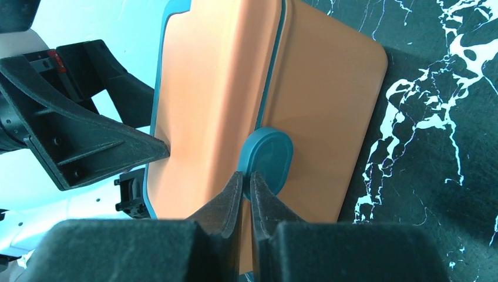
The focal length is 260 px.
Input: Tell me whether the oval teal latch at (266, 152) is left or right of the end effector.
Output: right
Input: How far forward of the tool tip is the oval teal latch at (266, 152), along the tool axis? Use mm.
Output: roughly 14 millimetres
